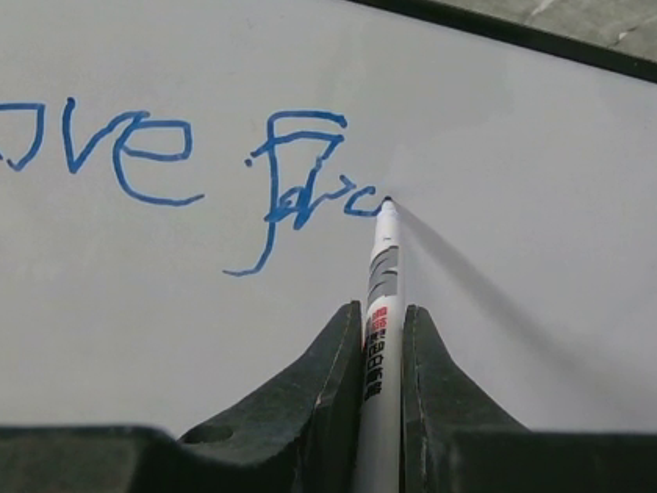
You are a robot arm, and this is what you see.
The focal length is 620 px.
> How far is it from the spot at 402,185 over to the spot at 17,68 (metres)?
0.130 metres
> the depth at the spot at 410,244 (metres)?
0.216 metres
> Say how far the spot at 150,80 is from the spot at 78,28. Give it in metres.
0.025 metres
> How far from the camera would you say the spot at 17,68 is (metres)?
0.210 metres
> Is the spot at 36,370 or is the spot at 150,80 the farther one from the camera?
the spot at 36,370
> How far does the spot at 78,28 lie from the point of view of this shot (metres)?
0.199 metres
